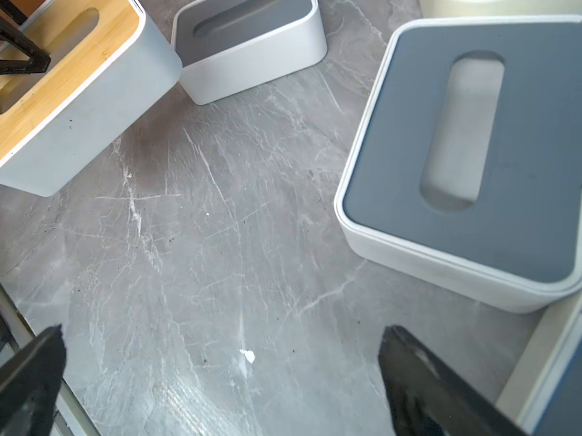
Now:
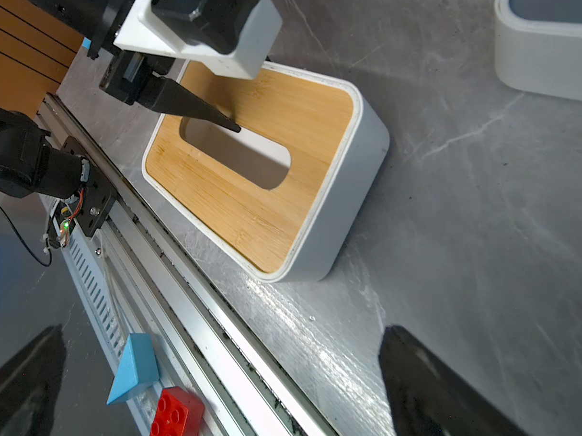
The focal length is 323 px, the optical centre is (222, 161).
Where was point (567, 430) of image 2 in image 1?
out of view
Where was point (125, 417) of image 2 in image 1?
out of view
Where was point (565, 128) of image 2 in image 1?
[394, 293]
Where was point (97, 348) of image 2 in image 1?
out of view
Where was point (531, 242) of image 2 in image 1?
[381, 397]
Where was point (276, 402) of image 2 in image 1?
out of view
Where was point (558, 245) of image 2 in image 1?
hidden
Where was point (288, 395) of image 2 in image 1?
out of view
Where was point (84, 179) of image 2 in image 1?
out of view
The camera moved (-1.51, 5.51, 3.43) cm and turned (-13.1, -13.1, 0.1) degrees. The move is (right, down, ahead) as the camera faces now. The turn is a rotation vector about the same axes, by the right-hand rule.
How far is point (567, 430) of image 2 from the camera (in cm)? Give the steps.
Match in image 1: out of view, so can't triangulate
Estimated depth: about 15.0 cm
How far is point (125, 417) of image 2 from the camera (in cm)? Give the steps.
Match in image 1: out of view, so can't triangulate
Estimated depth: about 31.0 cm
